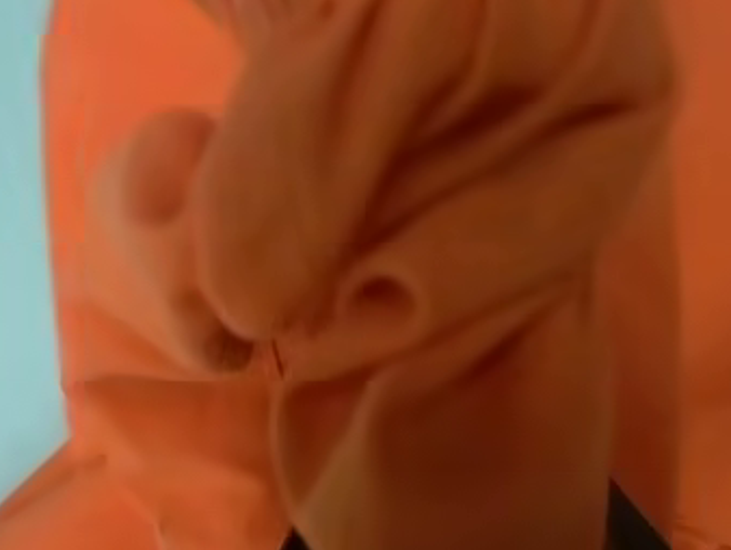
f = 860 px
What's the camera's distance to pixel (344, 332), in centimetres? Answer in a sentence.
The camera sees pixel (344, 332) at a depth of 6.6cm.
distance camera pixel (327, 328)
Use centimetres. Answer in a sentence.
Pixel (327, 328) lies at roughly 6.7cm from the camera.
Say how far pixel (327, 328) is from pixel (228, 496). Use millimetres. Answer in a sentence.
Going straight from pixel (327, 328) to pixel (228, 496) covers 34mm.
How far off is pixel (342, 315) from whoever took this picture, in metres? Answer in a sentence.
The z-distance from the camera to pixel (342, 315) is 0.067m.
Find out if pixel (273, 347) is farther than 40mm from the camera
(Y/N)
Y.
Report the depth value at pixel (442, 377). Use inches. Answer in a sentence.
Pixel (442, 377) is at a depth of 2.5in.
